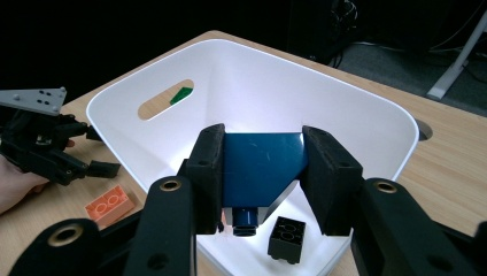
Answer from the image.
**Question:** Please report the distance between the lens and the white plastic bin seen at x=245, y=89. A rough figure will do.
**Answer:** Maybe 0.33 metres.

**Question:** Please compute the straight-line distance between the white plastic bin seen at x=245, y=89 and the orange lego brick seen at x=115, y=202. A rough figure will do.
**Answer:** Around 0.22 metres, point to point.

